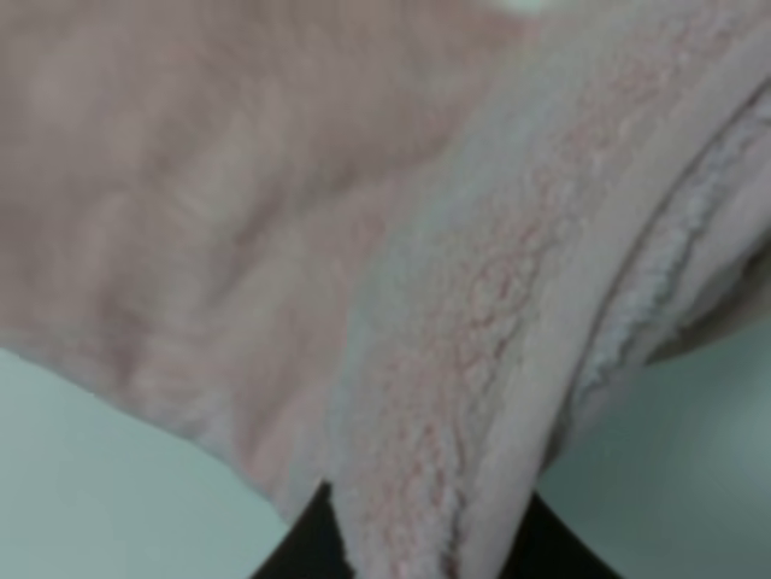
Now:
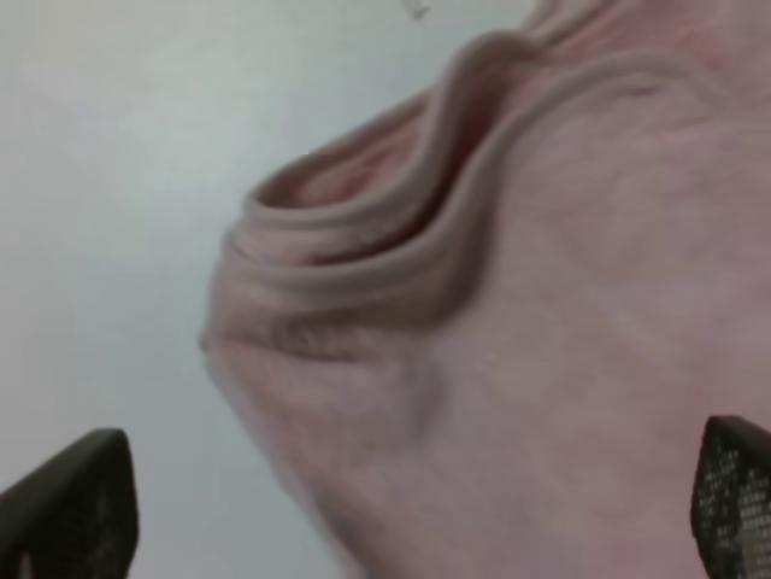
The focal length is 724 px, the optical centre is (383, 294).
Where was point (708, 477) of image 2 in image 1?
on the gripper
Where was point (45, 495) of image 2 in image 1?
on the gripper
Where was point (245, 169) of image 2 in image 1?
out of view
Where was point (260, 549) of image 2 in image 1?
out of view
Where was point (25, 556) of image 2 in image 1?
on the gripper
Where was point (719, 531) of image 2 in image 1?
on the gripper
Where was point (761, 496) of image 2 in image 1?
on the gripper
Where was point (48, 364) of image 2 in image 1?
out of view
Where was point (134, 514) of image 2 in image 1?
on the gripper
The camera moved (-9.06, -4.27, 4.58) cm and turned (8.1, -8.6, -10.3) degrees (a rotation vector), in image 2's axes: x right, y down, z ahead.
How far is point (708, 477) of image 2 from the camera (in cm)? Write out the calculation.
Same point in image 1: it moves with the camera, so can't triangulate
Estimated depth: about 11.4 cm
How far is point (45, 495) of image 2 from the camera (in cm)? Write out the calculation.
Same point in image 1: it moves with the camera, so can't triangulate
Estimated depth: about 9.4 cm
